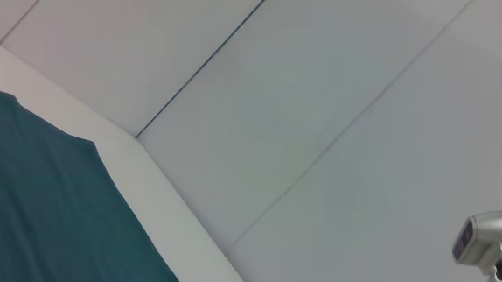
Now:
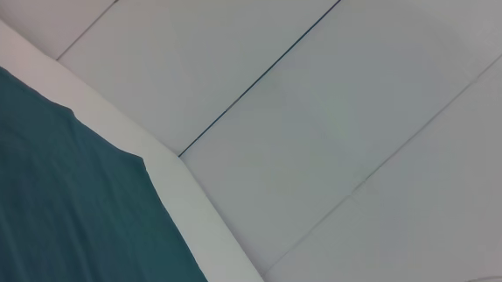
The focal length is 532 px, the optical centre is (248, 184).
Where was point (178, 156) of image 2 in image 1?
[135, 137]
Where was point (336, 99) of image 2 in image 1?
[290, 73]
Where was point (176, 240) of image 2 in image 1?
[132, 225]
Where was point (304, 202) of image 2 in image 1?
[264, 179]
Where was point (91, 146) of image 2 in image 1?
[37, 134]
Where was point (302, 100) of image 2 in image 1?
[257, 75]
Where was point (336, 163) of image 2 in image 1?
[293, 138]
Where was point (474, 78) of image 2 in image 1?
[424, 47]
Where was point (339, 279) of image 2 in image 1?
[300, 253]
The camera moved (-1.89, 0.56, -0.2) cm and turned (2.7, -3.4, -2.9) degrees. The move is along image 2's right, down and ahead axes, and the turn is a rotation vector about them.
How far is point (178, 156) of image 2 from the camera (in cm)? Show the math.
Same point in image 1: (135, 137)
Lens distortion: small
Without the rotation = (135, 137) rotated by (-2.7, 3.4, 2.9) degrees = (170, 158)
Shift in x = 170 − 178 = -8 px, too small to triangulate
Depth ≈ 123.6 cm
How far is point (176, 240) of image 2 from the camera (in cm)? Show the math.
Same point in image 1: (132, 225)
Lens distortion: small
Without the rotation = (132, 225) rotated by (-2.7, 3.4, 2.9) degrees = (162, 245)
Shift in x = 162 − 176 = -14 px
Pixels from centre = 162 − 248 = -86 px
Depth = (focal length × move right − pixels from centre × move ahead) ÷ shift = (532 × (-1.89) − (-86) × (-0.2)) ÷ (-14) = (-1005.48 − 17.2) ÷ (-14) = -1022.68 ÷ (-14) = 73.0 cm
